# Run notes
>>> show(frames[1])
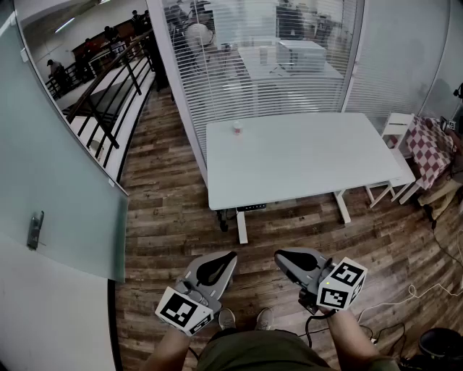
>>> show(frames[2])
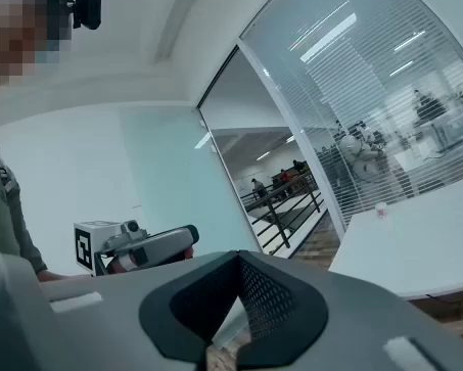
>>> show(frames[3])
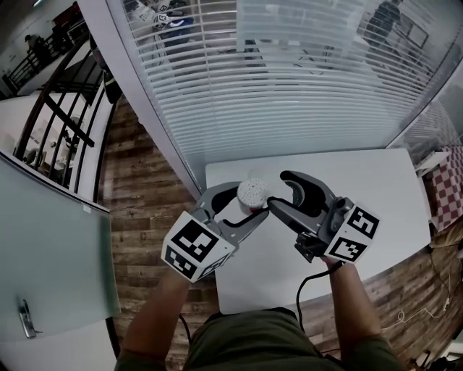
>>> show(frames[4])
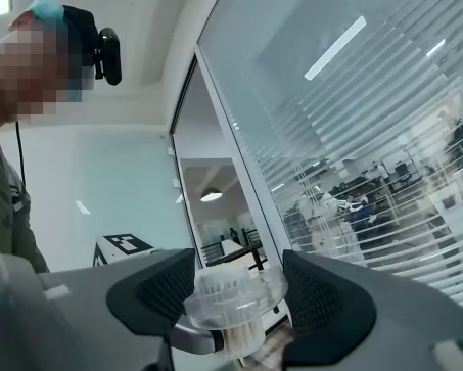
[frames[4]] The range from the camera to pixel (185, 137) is 173.2cm.
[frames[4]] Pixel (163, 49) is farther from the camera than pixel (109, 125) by 23.2cm.
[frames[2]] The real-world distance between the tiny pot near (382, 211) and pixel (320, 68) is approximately 85.9cm.
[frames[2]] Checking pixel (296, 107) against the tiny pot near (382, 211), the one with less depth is the tiny pot near (382, 211).
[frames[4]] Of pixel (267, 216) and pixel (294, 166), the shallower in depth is pixel (294, 166).
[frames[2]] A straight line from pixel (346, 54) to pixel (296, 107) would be 44.4cm long.
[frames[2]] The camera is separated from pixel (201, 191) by 150.5cm.
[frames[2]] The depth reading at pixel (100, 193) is 106.1cm.
